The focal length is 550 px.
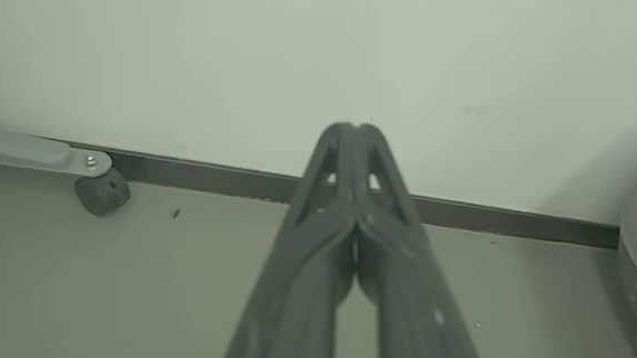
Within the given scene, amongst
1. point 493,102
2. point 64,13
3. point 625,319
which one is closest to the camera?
point 64,13

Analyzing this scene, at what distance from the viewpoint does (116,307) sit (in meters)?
0.64

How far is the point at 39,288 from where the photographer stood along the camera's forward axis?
642 mm

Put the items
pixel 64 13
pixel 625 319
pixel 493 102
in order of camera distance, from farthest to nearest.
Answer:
1. pixel 625 319
2. pixel 493 102
3. pixel 64 13

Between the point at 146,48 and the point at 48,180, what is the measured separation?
0.820 ft

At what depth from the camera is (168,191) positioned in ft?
2.56

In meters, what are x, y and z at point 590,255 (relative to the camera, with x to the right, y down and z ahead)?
(0.434, 0.122, 0.838)

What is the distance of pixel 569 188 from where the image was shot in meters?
0.78

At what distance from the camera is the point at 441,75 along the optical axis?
661mm

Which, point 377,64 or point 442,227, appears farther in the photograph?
point 442,227

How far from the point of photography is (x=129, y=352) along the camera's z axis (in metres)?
0.61

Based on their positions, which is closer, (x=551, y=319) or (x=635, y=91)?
(x=635, y=91)

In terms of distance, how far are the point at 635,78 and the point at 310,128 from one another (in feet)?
1.40

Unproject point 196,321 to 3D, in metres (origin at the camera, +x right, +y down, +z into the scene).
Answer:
(-0.137, 0.164, 0.649)

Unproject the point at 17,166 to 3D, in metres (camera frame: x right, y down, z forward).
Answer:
(-0.375, -0.017, 0.692)

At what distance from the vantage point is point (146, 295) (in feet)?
2.17

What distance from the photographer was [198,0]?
1.991 ft

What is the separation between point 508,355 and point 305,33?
0.48 meters

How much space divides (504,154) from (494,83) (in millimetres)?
123

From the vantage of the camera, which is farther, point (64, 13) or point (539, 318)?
point (539, 318)

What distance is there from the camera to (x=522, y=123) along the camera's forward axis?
2.314 ft

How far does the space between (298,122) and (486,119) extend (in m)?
0.25

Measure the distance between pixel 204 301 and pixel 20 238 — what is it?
0.24 metres
